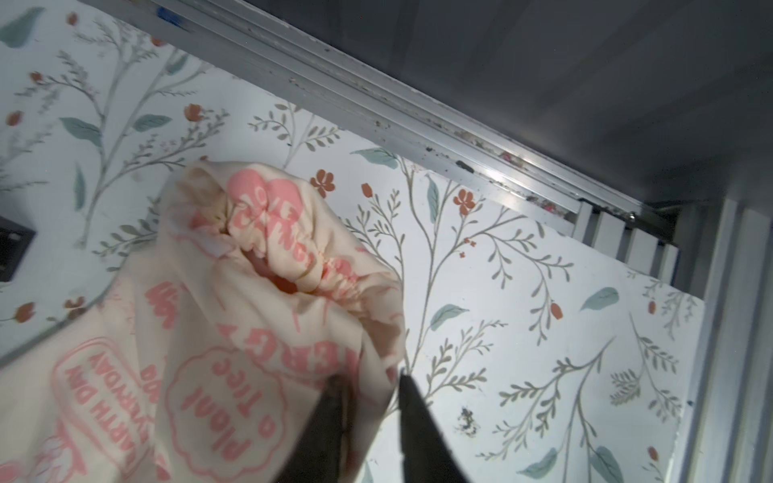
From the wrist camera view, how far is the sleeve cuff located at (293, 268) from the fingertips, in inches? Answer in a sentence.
The gap between the jaw tips and the sleeve cuff located at (293, 268) is about 2.6 inches.
